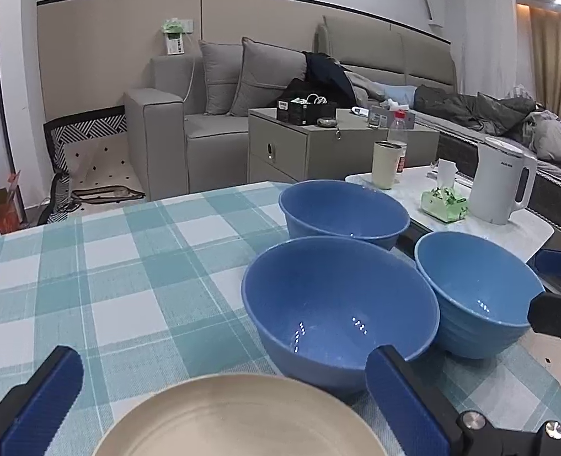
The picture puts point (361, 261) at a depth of thirty-four centimetres.
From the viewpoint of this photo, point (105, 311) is thirty-three centimetres away.
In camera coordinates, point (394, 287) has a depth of thirty-one centimetres.
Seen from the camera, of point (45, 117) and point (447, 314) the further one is point (45, 117).
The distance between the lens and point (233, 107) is one hundred eighty-seven centimetres.
